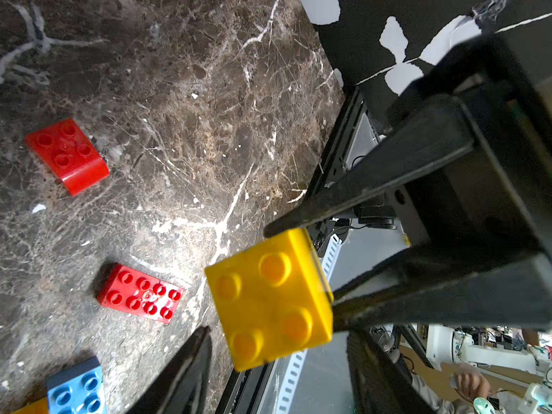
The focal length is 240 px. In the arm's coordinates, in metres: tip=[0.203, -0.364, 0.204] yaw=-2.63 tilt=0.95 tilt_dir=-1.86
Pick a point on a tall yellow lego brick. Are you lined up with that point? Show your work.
Tall yellow lego brick: pixel (273, 298)
Going straight down, the gripper lands at: (142, 280)
Gap right in the picture ≈ -0.021 m, ignoring height (the point only appears right of the landing spot because of the viewpoint)
Gap up in the picture ≈ 0.020 m, ignoring height (the point only appears below the landing spot because of the viewpoint)
Picture right, in the arm's axes = (cos(yaw), sin(yaw)) = (cos(-2.63), sin(-2.63)) = (-0.872, -0.490)
Picture up, in the arm's axes = (-sin(yaw), cos(yaw)) = (0.490, -0.872)
Move = gap right × picture right + gap up × picture up = -0.021 × (-0.872, -0.490) + 0.020 × (0.490, -0.872) = (0.028, -0.007) m
Target = tip + move = (0.203, -0.364) + (0.028, -0.007) = (0.231, -0.371) m
Distance to move = √(0.028² + (-0.007)²) = 0.029 m
Lined up (within 0.02 m)? 0.029 ≥ 0.02, so no
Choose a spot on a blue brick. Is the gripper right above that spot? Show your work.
Blue brick: pixel (74, 387)
Going straight down, the gripper lands at: (142, 280)
Gap right in the picture ≈ -0.040 m
Gap up in the picture ≈ -0.068 m
Picture right, in the arm's axes = (cos(yaw), sin(yaw)) = (cos(-2.63), sin(-2.63)) = (-0.872, -0.490)
Picture up, in the arm's axes = (-sin(yaw), cos(yaw)) = (0.490, -0.872)
Move = gap right × picture right + gap up × picture up = -0.040 × (-0.872, -0.490) + (-0.068) × (0.490, -0.872) = (0.002, 0.079) m
Target = tip + move = (0.203, -0.364) + (0.002, 0.079) = (0.205, -0.285) m
Distance to move = √(0.002² + 0.079²) = 0.079 m
Lined up (within 0.02 m)? 0.079 ≥ 0.02, so no
